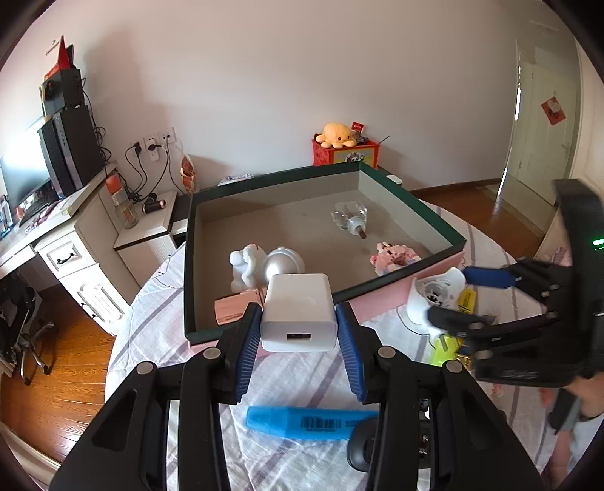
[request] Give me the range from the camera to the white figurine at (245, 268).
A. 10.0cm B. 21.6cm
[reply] B
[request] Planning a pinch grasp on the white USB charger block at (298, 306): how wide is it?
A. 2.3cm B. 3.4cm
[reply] B
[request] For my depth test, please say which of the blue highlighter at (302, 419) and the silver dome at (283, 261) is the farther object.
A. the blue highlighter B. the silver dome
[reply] B
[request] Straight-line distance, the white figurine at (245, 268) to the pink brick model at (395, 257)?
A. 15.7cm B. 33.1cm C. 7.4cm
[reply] A
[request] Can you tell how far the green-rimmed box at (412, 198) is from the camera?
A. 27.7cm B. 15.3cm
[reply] A
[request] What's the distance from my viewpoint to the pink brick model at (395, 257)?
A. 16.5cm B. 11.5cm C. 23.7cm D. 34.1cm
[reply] C
